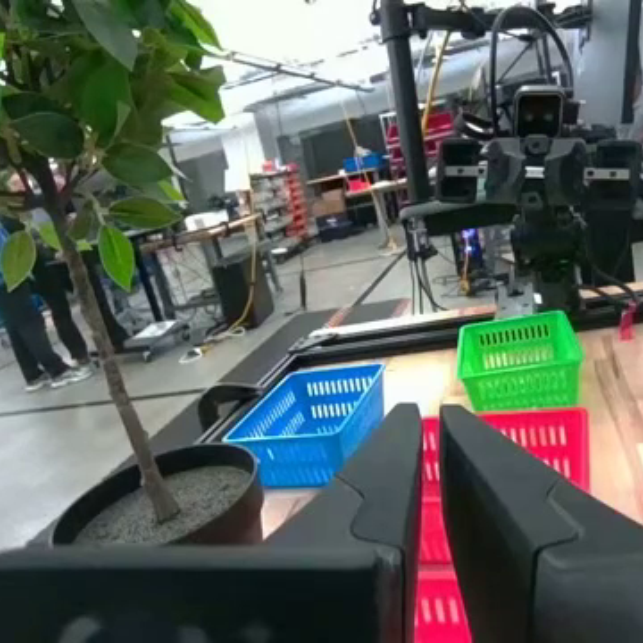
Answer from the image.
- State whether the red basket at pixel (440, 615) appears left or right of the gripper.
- right
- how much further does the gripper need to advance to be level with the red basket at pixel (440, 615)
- 13.2 cm
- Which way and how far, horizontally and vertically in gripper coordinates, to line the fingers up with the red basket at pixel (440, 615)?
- 2.2 cm right, 18.6 cm down
